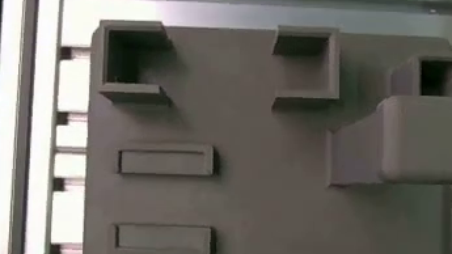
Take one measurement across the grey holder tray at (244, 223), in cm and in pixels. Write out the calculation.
Actual size ≈ 21.4 cm
Edge pixels: (86, 200), (446, 213)
Size in pixels = √((446 − 86)² + (213 − 200)²) = 360 px
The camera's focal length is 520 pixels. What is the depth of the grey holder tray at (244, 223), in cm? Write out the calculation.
Distance = focal length × actual size / size in pixels = 520 × 21.4 / 360 = 30.9 cm
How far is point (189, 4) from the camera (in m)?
0.32
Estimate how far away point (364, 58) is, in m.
0.31
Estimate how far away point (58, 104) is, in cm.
31.4
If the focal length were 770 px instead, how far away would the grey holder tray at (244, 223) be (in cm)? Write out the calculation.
Distance = focal length × actual size / size in pixels = 770 × 21.4 / 360 = 45.8 cm
